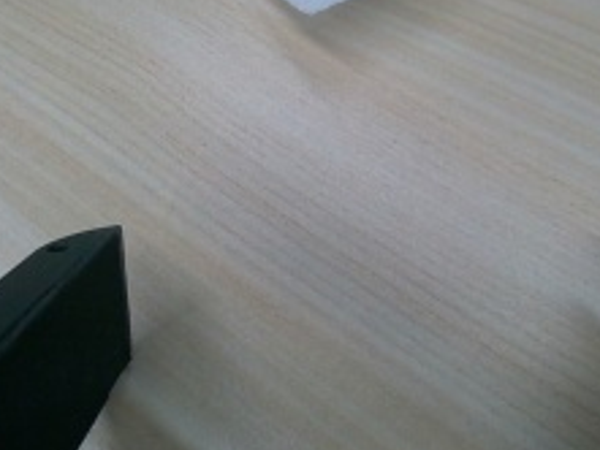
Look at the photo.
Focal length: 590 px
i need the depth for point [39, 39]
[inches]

5.3 in

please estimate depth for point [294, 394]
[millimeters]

99 mm

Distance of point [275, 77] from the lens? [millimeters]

128 mm

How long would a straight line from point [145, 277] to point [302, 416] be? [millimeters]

38 mm

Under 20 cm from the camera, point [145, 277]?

yep

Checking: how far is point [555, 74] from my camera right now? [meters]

0.127 m

